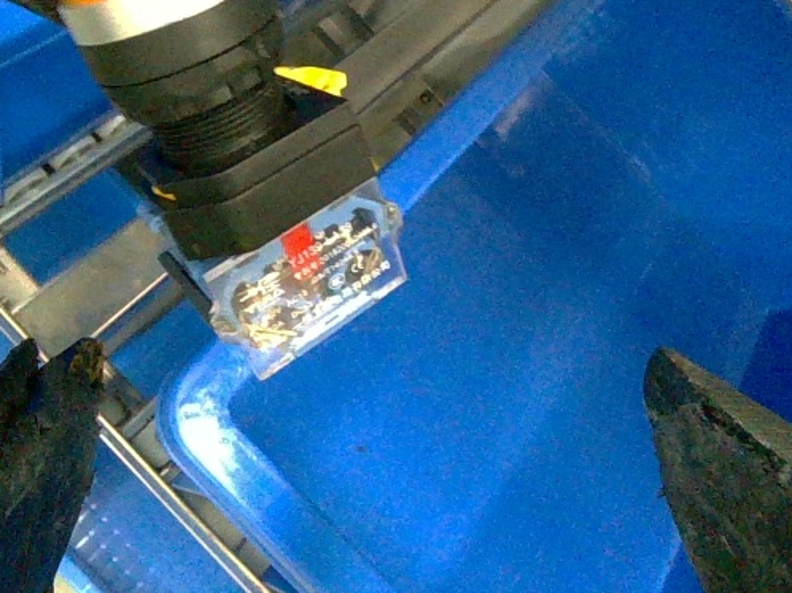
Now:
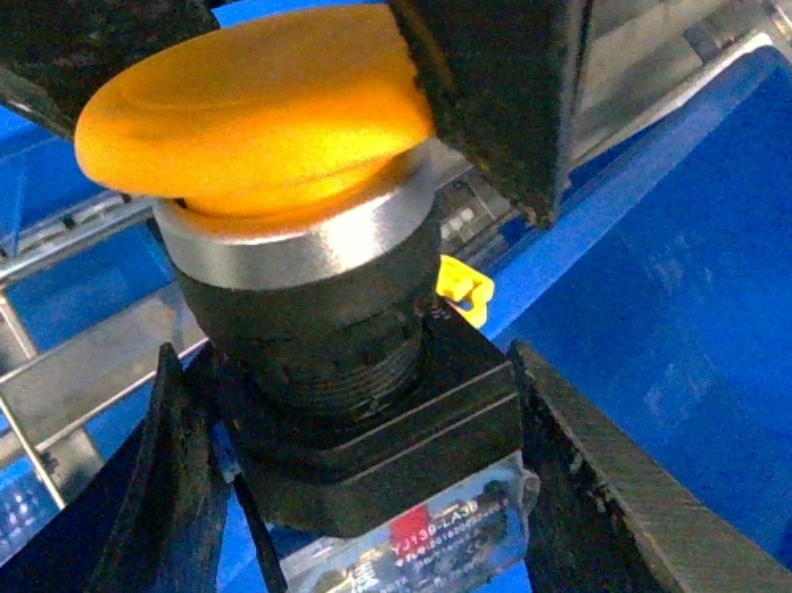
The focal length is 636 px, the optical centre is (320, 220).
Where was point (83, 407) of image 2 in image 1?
[94, 324]
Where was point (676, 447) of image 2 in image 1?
[649, 287]
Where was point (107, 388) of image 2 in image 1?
[112, 305]
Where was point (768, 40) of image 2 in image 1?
out of view
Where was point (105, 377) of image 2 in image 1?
[109, 295]
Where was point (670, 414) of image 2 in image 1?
[640, 258]
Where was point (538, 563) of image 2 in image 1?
on the gripper
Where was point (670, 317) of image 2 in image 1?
[629, 171]
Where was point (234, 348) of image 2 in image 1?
on the gripper
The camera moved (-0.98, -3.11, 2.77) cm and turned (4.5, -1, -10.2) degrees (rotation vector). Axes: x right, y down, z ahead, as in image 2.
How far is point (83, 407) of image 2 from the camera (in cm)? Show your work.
In image 1: (94, 324)
Lens distortion: small
Corrected for the turn = (94, 324) rotated by (-4.5, 1, 10.2) degrees = (84, 334)
Disparity in y = 334 − 407 = -73 px
Pixels from centre = 334 − 220 = 114 px
Depth = (focal length × move down − pixels from centre × move ahead) / disparity = (636 × (-3.11) − 114 × 2.77) / (-73) = (-1977.96 − 315.78) / (-73) = -2293.74 / (-73) = 31.4 cm
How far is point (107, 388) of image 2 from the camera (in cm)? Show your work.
In image 1: (112, 305)
Lens distortion: small
Corrected for the turn = (112, 305) rotated by (-4.5, 1, 10.2) degrees = (106, 318)
Disparity in y = 318 − 388 = -70 px
Pixels from centre = 318 − 220 = 98 px
Depth = (focal length × move down − pixels from centre × move ahead) / disparity = (636 × (-3.11) − 98 × 2.77) / (-70) = (-1977.96 − 271.46) / (-70) = -2249.42 / (-70) = 32.1 cm
